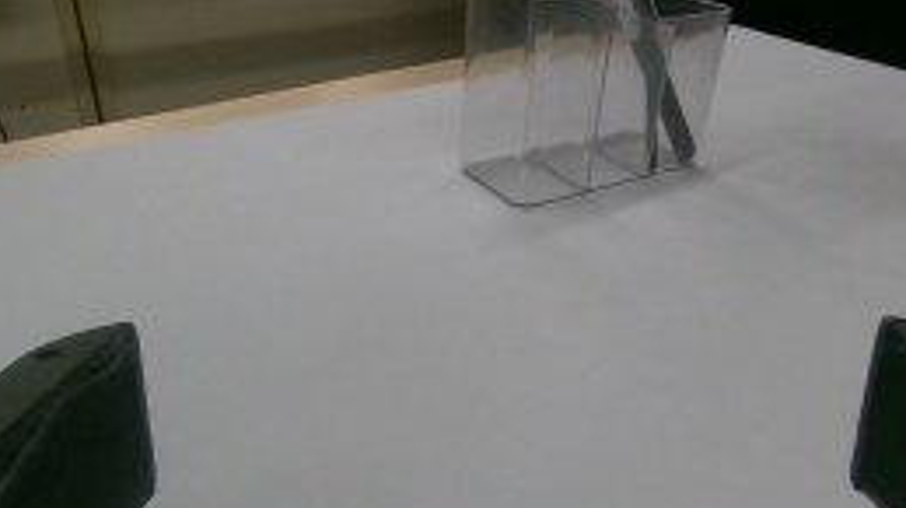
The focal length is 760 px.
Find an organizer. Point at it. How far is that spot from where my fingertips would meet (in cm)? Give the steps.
Where the fingertips would meet: pixel (492, 352), depth ≈ 11.4 cm
Organizer: pixel (592, 61), depth ≈ 35.0 cm
Forward = object depth - fingertip depth = 35.0 - 11.4 = 23.6 cm
Right of the fingertips ≈ 6.7 cm
Down from the fingertips ≈ -11.9 cm
Straight-line distance = √(forward² + right² + down²) = √(23.6² + 6.7² + (-11.9)²) = 27.3 cm
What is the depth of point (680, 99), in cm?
39.2
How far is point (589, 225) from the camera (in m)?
0.362
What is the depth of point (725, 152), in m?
0.444
